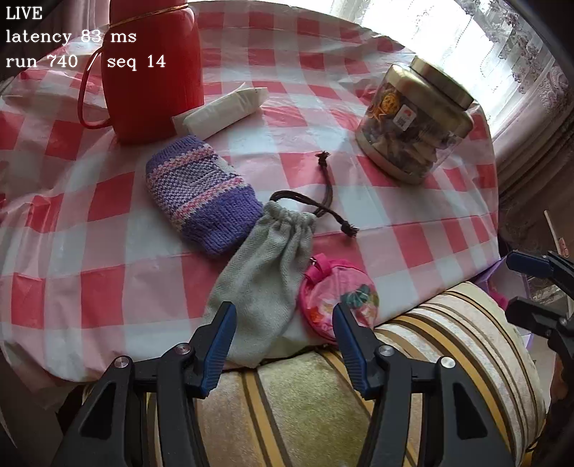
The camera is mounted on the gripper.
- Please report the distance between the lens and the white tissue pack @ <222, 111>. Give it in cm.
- 22.3 cm
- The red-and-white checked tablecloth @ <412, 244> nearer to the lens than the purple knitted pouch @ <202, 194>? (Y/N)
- N
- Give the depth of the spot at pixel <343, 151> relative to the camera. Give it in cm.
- 26.9 cm
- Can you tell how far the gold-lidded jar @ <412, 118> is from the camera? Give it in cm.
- 19.2 cm
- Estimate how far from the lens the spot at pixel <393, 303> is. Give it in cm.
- 19.8 cm
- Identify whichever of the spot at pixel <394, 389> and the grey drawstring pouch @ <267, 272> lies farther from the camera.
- the grey drawstring pouch @ <267, 272>
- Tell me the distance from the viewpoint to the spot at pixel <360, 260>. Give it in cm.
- 21.0 cm
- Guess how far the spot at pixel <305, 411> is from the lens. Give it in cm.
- 10.8 cm
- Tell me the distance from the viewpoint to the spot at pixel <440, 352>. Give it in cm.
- 12.8 cm
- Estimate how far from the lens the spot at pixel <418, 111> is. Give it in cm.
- 18.1 cm
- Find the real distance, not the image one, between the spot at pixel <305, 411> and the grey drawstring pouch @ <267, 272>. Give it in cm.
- 10.2 cm
